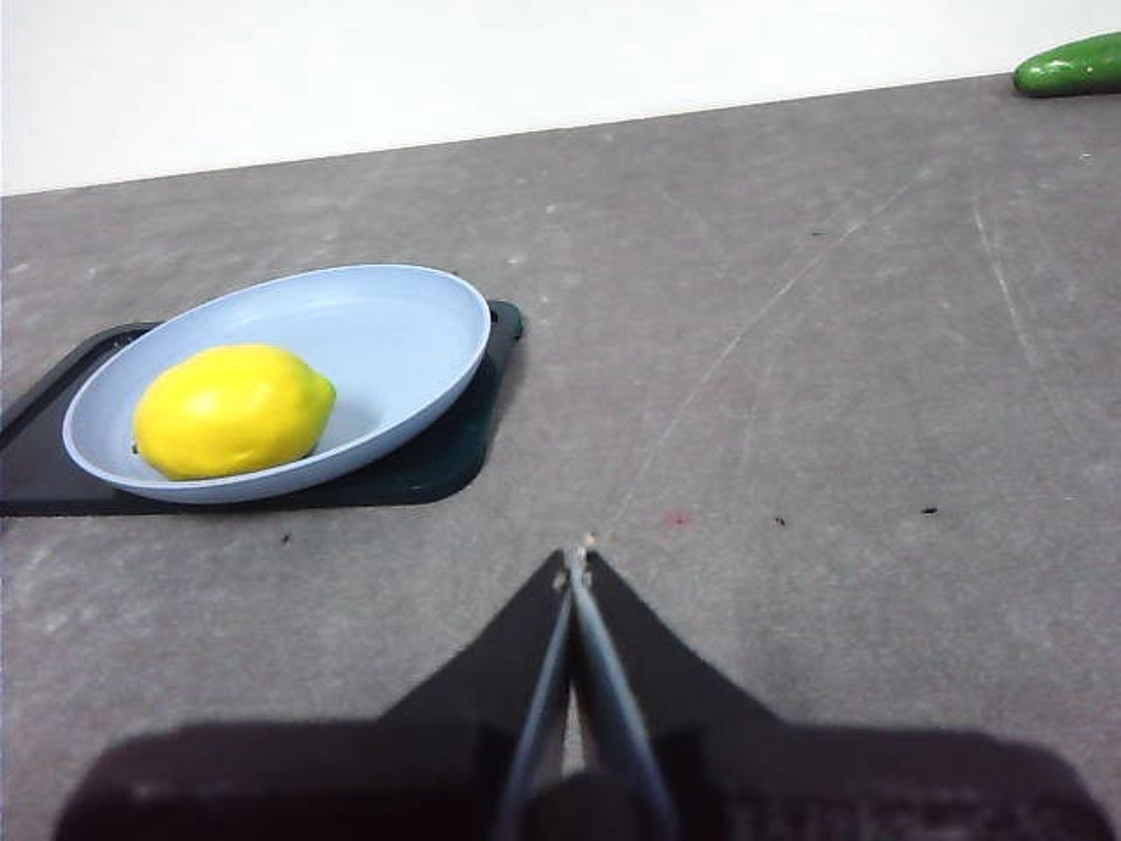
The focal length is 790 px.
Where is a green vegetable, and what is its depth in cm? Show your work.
Pixel: (1076, 69)
Endpoints: (1066, 44), (1070, 95)
Span in pixels = sqrt((1070 - 1066)^2 + (95 - 44)^2) = 51 px
Physical span: about 4.1 cm
Distance from the camera = focal length * physical span / span in pixels = 790 * 4.1 / 51 = 63.5 cm
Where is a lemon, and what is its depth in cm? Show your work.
Pixel: (235, 410)
Endpoints: (221, 346), (246, 471)
Span in pixels = sqrt((246 - 221)^2 + (471 - 346)^2) = 127 px
Physical span: about 5.5 cm
Distance from the camera = focal length * physical span / span in pixels = 790 * 5.5 / 127 = 34.2 cm
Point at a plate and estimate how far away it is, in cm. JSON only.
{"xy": [394, 333], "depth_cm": 43.0}
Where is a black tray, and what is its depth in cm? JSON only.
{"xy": [438, 463], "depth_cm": 34.2}
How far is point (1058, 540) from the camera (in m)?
0.270
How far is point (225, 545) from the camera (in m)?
0.328
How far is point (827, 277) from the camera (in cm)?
44.0
